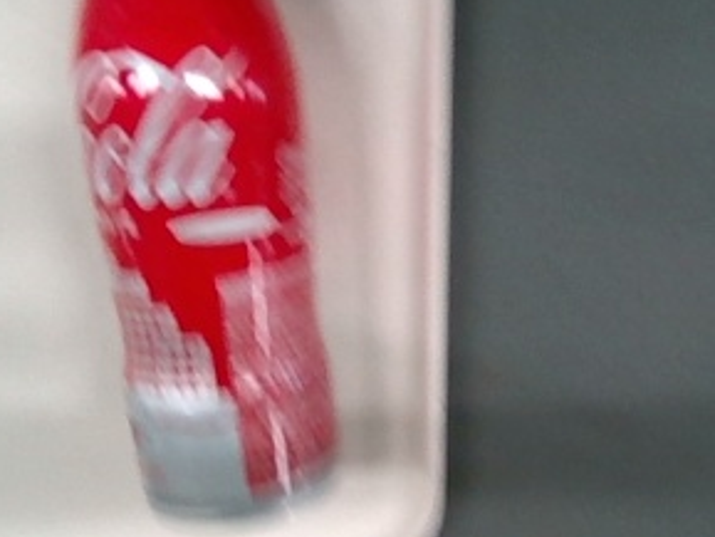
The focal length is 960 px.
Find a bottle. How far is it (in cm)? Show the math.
Position in the image: (189, 112)
Opposite edges: (81, 122), (294, 91)
Apparent span = √((294 - 81)² + (122 - 91)²) = 215 px
Physical span ≈ 4.7 cm
Depth = focal length · physical span / apparent span = 960 · 4.7 / 215 = 21.0 cm
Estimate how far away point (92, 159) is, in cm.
21.4
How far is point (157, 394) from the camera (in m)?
0.227
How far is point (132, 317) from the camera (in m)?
0.222
